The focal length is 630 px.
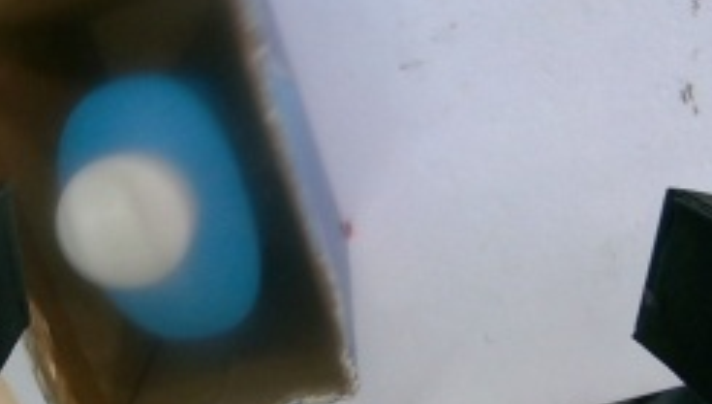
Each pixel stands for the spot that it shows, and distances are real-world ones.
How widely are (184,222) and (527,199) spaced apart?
0.243 meters

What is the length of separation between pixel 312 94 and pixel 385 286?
115mm

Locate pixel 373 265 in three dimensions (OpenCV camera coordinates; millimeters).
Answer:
(8, 36, 359)

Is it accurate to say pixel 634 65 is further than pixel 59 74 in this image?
Yes

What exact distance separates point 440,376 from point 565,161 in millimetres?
140

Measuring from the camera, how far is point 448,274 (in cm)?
36.3

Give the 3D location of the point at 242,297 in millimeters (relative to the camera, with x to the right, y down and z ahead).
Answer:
(-35, 29, 189)

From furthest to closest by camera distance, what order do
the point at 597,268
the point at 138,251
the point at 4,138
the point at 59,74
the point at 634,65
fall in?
the point at 597,268, the point at 634,65, the point at 59,74, the point at 4,138, the point at 138,251

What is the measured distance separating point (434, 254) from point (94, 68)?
206 mm

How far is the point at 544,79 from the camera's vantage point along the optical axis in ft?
1.114

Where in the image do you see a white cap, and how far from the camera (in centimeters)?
[152, 216], 14.5 centimeters

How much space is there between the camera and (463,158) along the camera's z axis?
347mm

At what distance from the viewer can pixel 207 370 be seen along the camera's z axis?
9.01 inches

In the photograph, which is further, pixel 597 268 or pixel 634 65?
pixel 597 268

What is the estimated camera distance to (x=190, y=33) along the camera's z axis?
12.42 inches

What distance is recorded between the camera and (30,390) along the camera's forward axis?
374mm

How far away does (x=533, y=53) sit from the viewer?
0.336 metres

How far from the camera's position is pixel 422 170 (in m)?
0.347

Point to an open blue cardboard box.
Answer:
(292, 271)
